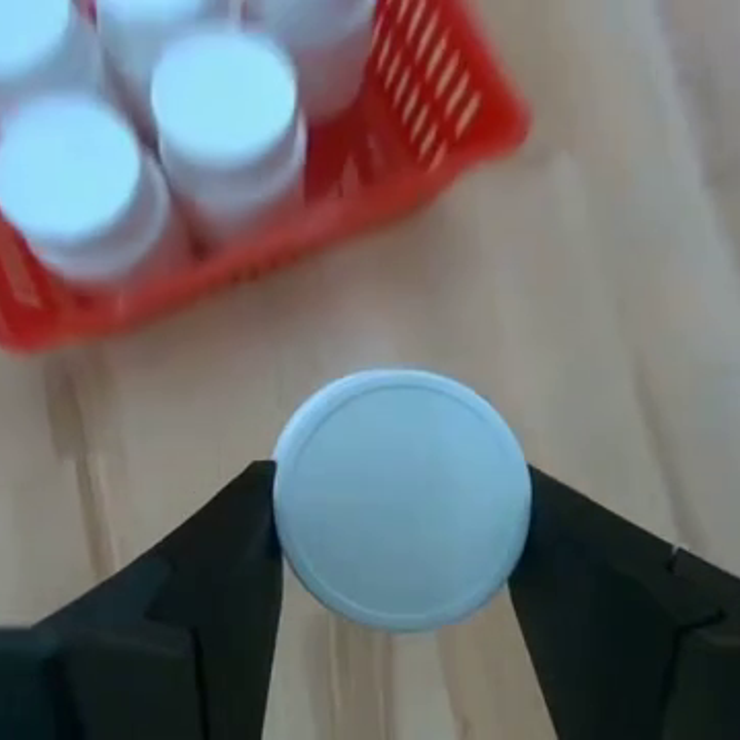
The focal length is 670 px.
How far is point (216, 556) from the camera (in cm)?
7.3
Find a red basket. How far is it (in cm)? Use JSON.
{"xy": [434, 120], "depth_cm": 22.0}
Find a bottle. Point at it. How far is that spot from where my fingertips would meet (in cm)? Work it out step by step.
Where the fingertips would meet: pixel (394, 493), depth ≈ 11.0 cm
Bottle: pixel (77, 183), depth ≈ 16.1 cm
Ahead = object depth - fingertip depth = 16.1 - 11.0 = 5.1 cm
Right of the fingertips ≈ -7.2 cm
Down from the fingertips ≈ -6.6 cm
Straight-line distance = √(ahead² + right² + down²) = √(5.1² + (-7.2)² + (-6.6)²) = 11.0 cm
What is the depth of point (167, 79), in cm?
17.0
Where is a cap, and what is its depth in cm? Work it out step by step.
Location: (401, 486)
Edges: (401, 371), (401, 630)
Span in the image = 630 - 371 = 259 px
True span ≈ 3.5 cm
Distance = focal length · true span / span in the image = 670 · 3.5 / 259 = 9.1 cm
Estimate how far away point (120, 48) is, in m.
0.176
